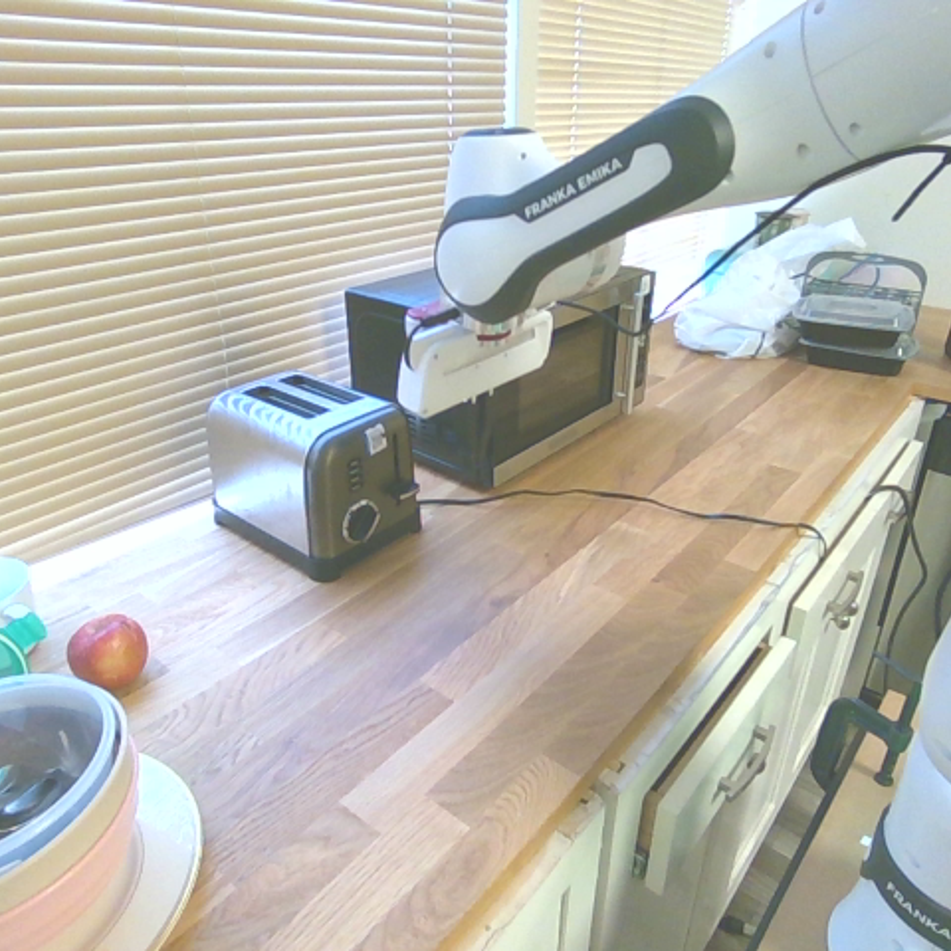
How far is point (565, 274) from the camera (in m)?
0.64
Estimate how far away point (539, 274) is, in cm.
59.1
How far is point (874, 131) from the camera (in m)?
0.46
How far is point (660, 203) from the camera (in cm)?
52.0
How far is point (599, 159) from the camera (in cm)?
53.2
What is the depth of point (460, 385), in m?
0.80
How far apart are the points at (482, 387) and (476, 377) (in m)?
0.02
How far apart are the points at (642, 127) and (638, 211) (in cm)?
5.0
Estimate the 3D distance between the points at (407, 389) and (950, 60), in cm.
48.5
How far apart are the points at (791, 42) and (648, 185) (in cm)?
11.1
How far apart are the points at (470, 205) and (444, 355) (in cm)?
17.4
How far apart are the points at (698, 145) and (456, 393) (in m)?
0.36
